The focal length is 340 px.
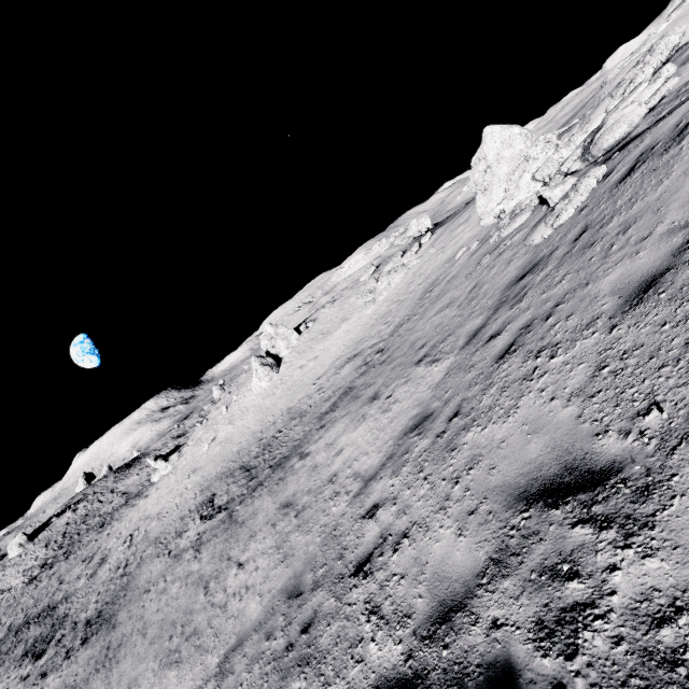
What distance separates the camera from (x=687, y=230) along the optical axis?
13.1ft

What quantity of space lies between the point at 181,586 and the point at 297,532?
736 cm

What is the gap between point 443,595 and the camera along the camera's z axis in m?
3.71

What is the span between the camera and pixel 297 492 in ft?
36.1

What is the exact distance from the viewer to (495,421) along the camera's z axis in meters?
4.89

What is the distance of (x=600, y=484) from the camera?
2975mm

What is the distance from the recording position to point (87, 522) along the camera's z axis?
142 ft

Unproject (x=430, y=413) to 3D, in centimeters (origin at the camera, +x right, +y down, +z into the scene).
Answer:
(178, 144, 716)

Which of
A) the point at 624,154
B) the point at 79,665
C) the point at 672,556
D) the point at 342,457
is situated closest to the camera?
the point at 672,556

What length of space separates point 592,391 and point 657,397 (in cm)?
69

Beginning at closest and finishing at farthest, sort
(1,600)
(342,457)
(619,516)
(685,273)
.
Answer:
(619,516) < (685,273) < (342,457) < (1,600)

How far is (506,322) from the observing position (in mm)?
6910

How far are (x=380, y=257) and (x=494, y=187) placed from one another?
95.5 ft

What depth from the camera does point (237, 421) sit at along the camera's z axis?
92.0 feet

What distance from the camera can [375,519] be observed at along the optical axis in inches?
243

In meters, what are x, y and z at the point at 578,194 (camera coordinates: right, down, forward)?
(5.13, -3.29, 7.55)

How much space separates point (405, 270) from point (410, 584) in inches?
827

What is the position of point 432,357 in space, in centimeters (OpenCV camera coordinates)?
(240, 37, 941)

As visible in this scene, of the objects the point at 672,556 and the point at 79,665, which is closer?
the point at 672,556

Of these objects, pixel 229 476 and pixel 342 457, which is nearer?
pixel 342 457

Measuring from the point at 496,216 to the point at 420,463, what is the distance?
458 inches

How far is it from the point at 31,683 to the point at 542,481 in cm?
2464

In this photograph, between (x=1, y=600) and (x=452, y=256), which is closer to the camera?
(x=452, y=256)
